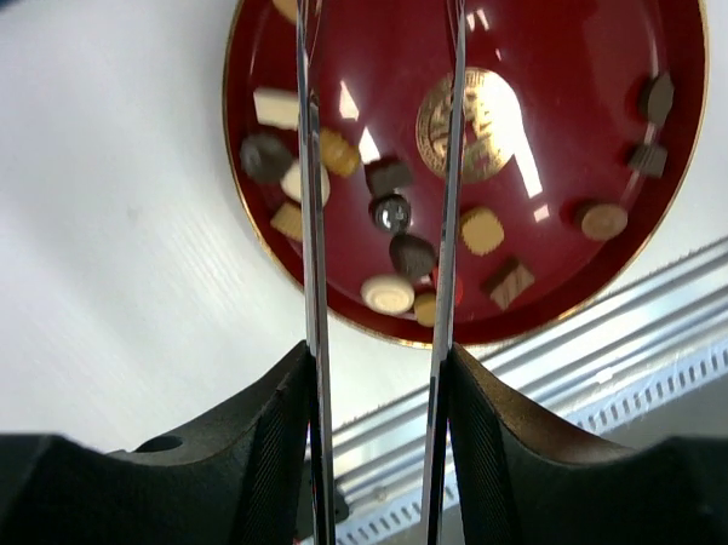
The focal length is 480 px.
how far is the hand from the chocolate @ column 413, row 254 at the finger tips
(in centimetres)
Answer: 18.0 cm
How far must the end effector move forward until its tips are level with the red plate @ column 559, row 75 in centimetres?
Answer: 22.1 cm
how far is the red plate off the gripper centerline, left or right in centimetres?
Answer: 11.5 cm right
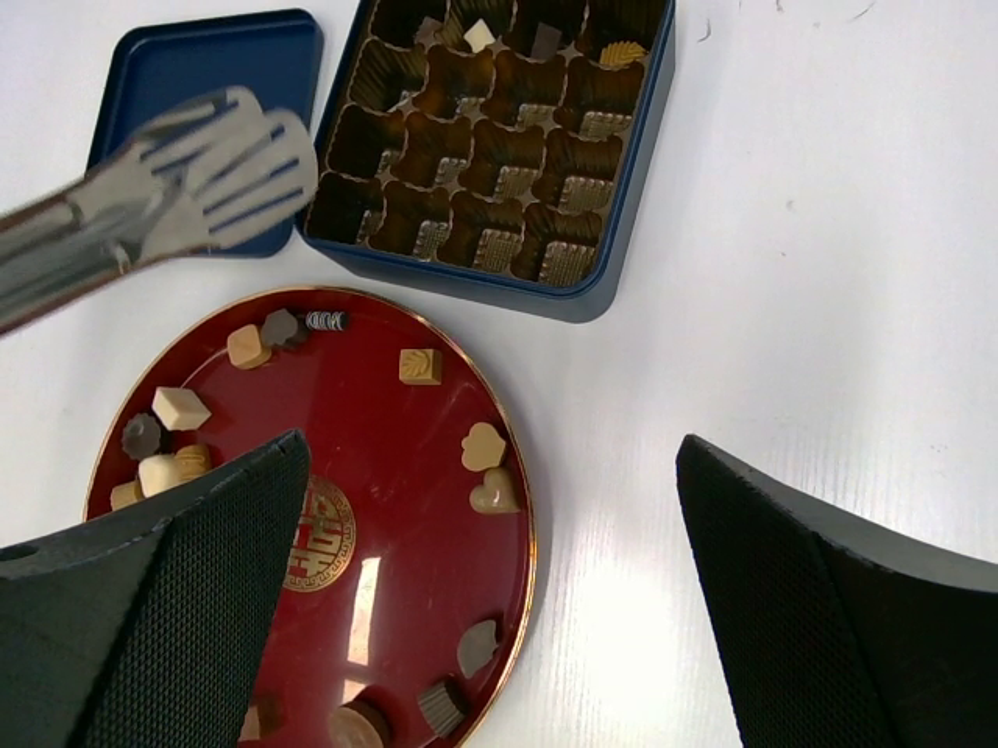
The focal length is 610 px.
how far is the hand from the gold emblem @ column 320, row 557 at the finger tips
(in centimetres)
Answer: 26.2 cm
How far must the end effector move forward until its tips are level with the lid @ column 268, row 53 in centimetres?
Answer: 39.1 cm
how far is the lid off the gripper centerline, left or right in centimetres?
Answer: 17.3 cm left
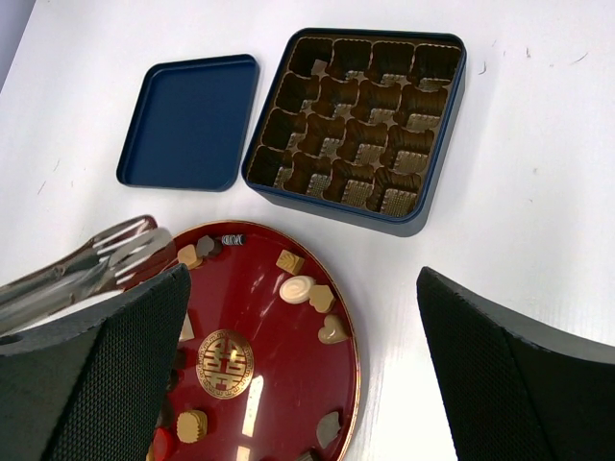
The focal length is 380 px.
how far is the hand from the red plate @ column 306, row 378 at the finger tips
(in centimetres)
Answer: 24.7 cm
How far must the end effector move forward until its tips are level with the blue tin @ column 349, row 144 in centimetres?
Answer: 23.7 cm
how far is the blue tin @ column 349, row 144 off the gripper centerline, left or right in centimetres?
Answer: 4.4 cm right
